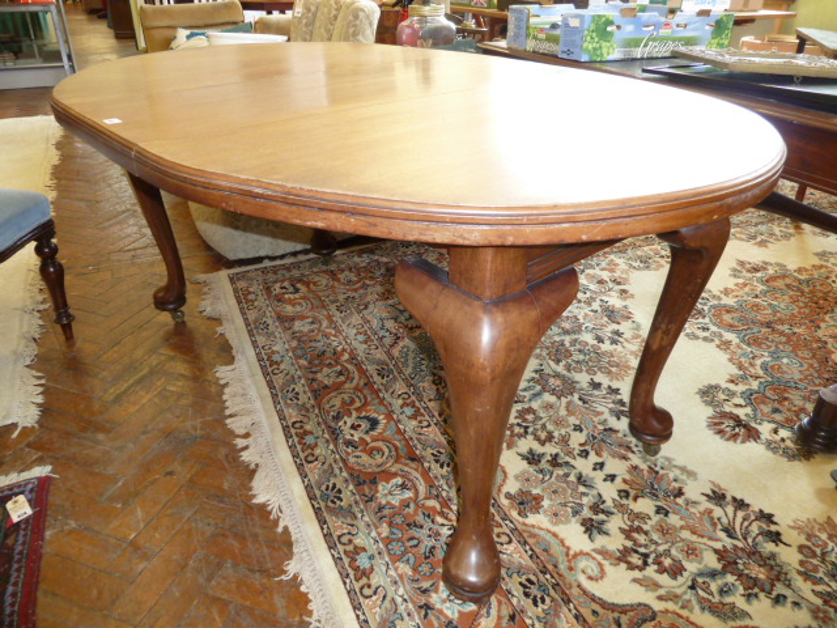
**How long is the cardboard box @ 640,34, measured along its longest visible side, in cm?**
51.8 cm or so.

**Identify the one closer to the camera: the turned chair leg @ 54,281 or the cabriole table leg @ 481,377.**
Going with the cabriole table leg.

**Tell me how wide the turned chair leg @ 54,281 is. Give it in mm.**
About 58 mm, judging by the image.

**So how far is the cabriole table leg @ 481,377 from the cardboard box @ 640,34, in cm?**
They're about 148.6 cm apart.

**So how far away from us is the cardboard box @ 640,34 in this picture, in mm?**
2324 mm or so.

